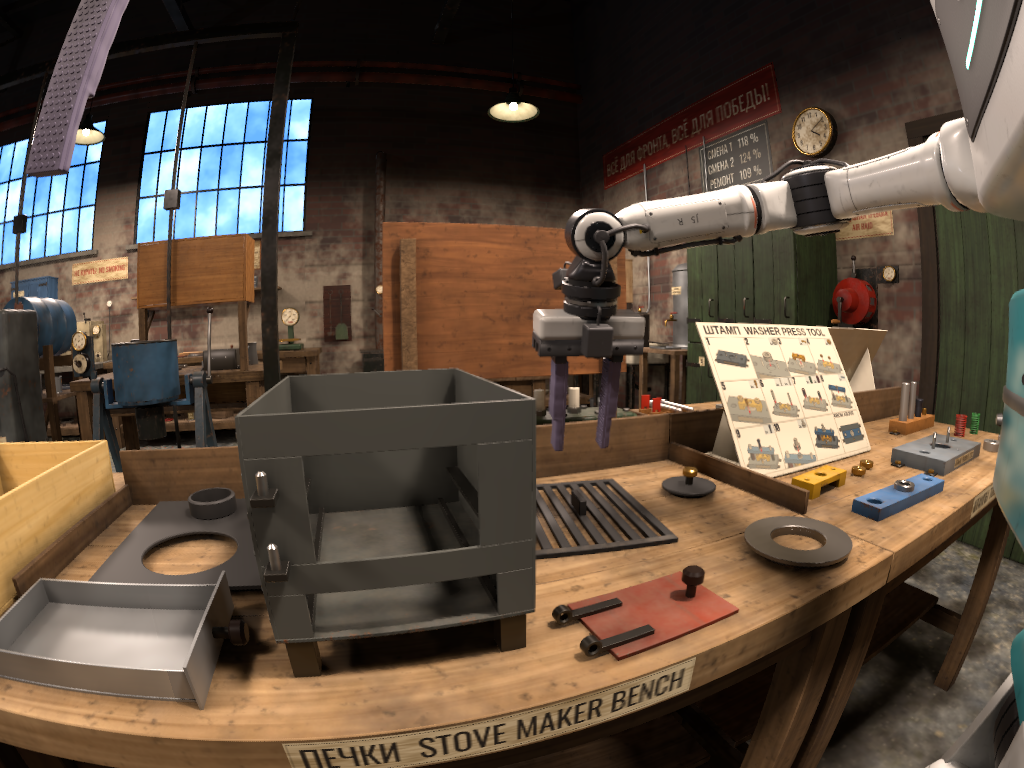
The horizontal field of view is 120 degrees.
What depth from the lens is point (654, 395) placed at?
4492 mm

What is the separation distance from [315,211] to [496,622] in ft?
17.19

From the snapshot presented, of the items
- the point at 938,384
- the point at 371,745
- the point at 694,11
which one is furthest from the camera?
the point at 694,11

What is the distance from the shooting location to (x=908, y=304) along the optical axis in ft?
6.59

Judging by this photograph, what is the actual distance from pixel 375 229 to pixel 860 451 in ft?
15.61

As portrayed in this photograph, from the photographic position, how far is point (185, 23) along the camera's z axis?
11.173 ft

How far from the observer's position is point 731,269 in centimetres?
281.5

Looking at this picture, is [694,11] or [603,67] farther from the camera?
[603,67]

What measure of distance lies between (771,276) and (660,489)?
7.520 ft

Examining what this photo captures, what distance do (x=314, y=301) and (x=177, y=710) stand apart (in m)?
5.08

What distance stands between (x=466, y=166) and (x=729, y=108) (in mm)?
3032

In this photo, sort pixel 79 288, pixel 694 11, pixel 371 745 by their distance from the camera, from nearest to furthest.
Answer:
pixel 371 745 → pixel 694 11 → pixel 79 288

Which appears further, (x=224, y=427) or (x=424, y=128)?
(x=424, y=128)

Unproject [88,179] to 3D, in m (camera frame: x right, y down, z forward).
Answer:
(-4.849, -2.341, 3.776)

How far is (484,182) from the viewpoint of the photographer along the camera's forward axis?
17.271ft

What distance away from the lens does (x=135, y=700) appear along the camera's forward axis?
236 millimetres

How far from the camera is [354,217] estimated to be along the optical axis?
15.962ft

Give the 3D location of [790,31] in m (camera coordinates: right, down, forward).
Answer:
(1.910, -2.418, 2.364)

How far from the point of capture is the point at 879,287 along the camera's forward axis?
7.164 ft

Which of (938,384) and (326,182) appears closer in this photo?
(938,384)

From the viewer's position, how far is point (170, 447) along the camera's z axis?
3.89 metres

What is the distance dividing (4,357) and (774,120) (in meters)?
4.74

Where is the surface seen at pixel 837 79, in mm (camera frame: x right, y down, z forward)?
(2011, -1881, 2144)
